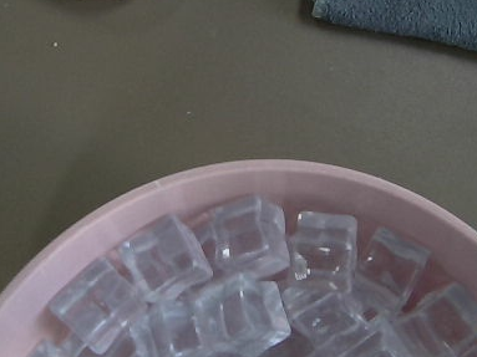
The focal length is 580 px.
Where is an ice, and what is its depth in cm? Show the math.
Location: (99, 304)
Opposite edges: (72, 331), (124, 279)
Apparent span = √((124 − 72)² + (331 − 279)²) = 74 px
Actual span ≈ 2.4 cm
Distance from the camera = focal length × actual span / apparent span = 580 × 2.4 / 74 = 18.8 cm
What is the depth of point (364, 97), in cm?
29.0
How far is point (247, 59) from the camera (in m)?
0.292
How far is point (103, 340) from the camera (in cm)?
20.1
